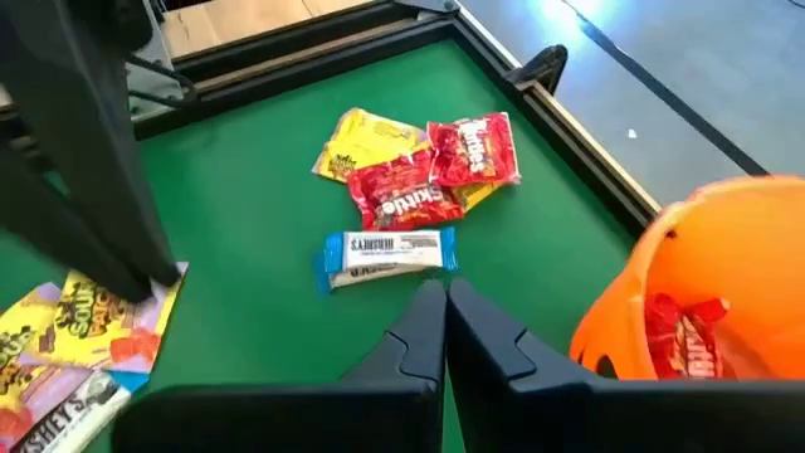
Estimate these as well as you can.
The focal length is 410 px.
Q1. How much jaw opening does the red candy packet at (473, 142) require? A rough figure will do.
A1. 0.06 meters.

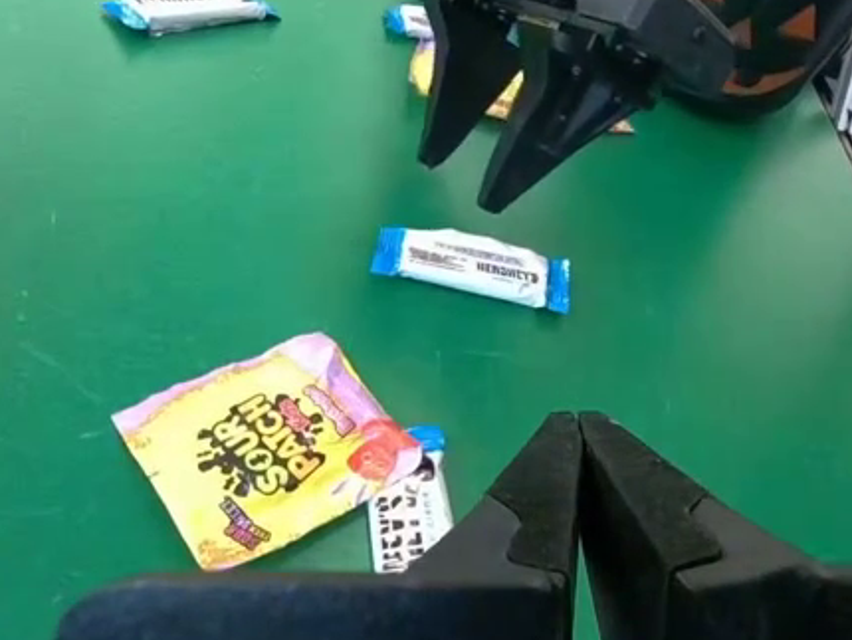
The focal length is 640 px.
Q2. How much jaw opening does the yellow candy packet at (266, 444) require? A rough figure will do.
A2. 0.08 meters.

